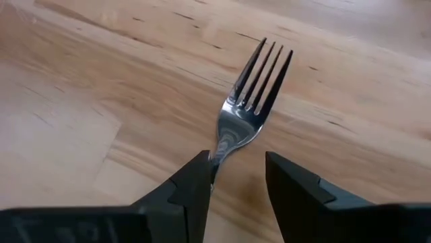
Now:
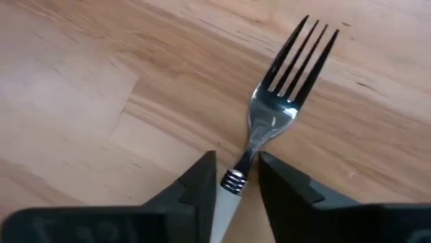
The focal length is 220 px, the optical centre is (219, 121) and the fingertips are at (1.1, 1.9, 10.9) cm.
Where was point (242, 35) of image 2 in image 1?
[219, 81]
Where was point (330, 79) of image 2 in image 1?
[304, 119]
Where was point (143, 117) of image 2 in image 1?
[125, 162]
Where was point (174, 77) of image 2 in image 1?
[157, 122]
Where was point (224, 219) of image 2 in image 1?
out of view
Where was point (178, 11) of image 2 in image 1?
[160, 61]
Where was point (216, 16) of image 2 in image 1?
[195, 64]
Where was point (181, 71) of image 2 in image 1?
[163, 116]
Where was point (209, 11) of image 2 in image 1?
[188, 61]
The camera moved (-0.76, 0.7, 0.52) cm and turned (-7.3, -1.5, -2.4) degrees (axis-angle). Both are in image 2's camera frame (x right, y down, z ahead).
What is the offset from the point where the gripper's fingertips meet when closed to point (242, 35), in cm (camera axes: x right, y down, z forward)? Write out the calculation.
Same point in image 1: (219, 81)
Lens distortion: small
With the camera's turn undone = (219, 81) rotated by (7.3, 1.5, 2.4) degrees = (227, 51)
Parallax in y = 51 - 35 = 16 px
Pixels from centre = 51 - 121 = -70 px
Depth = (focal length * move down - pixels from centre * move ahead) / parallax = (220 * 0.7 - (-70) * 0.52) / 16 = (154 - (-36.4)) / 16 = 190.4 / 16 = 11.9 cm
Right of the camera = (x - centre x) * depth / focal length = (242 - 219) * 11.9 / 220 = 1.2 cm
Down from the camera = (y - centre y) * depth / focal length = (35 - 121) * 11.9 / 220 = -4.7 cm
Offset = (right, down, depth) - fingertips = (1.2, -4.7, 11.9) - (1.1, 1.9, 10.9) = (0.1, -6.6, 1.0) cm
Would the fingertips close on that exact spot? no
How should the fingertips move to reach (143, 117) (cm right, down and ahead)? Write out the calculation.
Same point in image 1: (125, 162)
Lens distortion: small
With the camera's turn undone = (125, 162) rotated by (7.3, 1.5, 2.4) degrees = (132, 130)
Parallax in y = 130 - 117 = 13 px
Pixels from centre = 130 - 121 = 9 px
Depth = (focal length * move down - pixels from centre * move ahead) / parallax = (220 * 0.7 - 9 * 0.52) / 13 = (154 - 4.68) / 13 = 149.32 / 13 = 11.5 cm
Right of the camera = (x - centre x) * depth / focal length = (143 - 219) * 11.5 / 220 = -4.0 cm
Down from the camera = (y - centre y) * depth / focal length = (117 - 121) * 11.5 / 220 = -0.2 cm
Offset = (right, down, depth) - fingertips = (-4.0, -0.2, 11.5) - (1.1, 1.9, 10.9) = (-5.1, -2.1, 0.6) cm
Would the fingertips close on that exact spot? no
